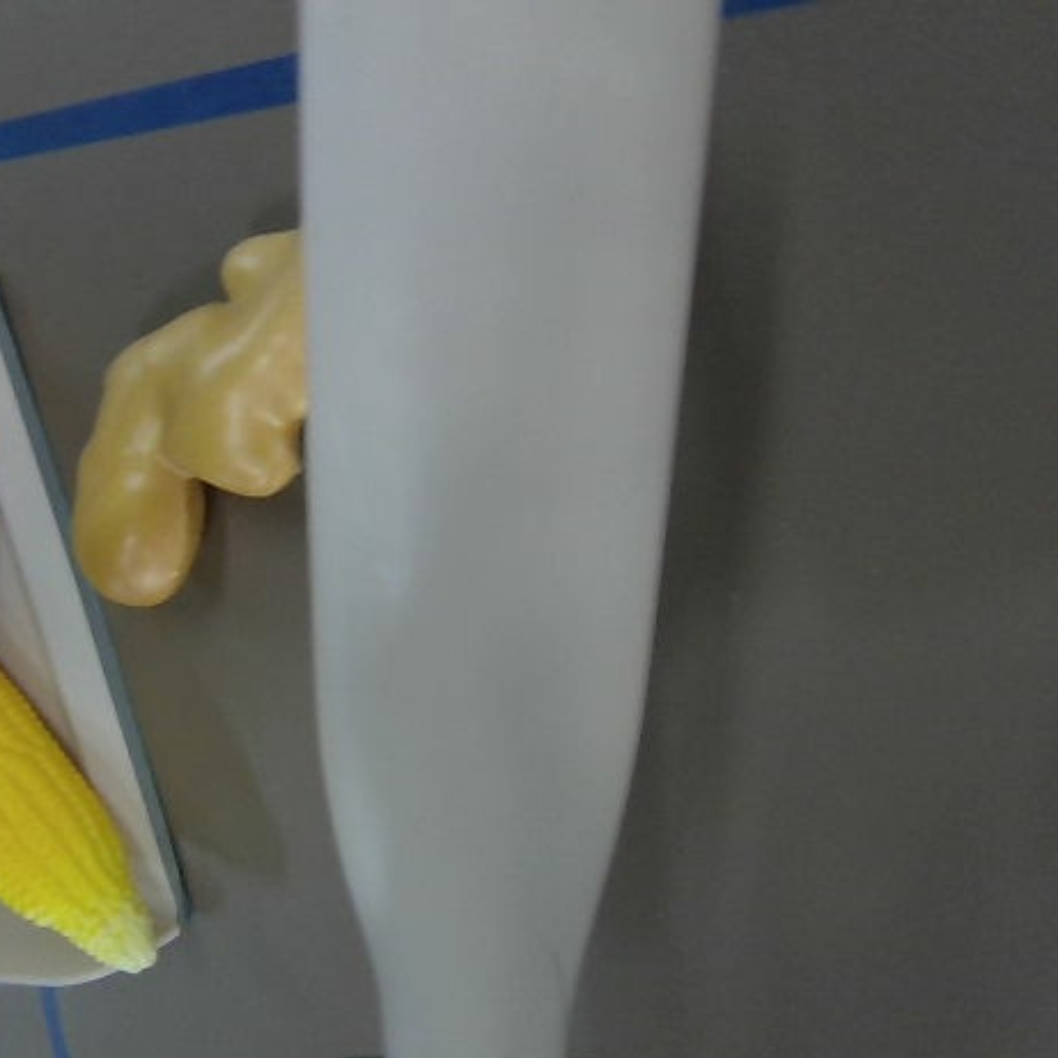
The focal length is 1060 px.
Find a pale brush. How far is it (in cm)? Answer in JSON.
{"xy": [506, 574], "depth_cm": 12.2}
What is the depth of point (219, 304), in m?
0.245
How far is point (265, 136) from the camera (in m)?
0.242
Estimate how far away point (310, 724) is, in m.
0.291
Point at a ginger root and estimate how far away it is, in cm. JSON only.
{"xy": [193, 448], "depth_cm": 24.7}
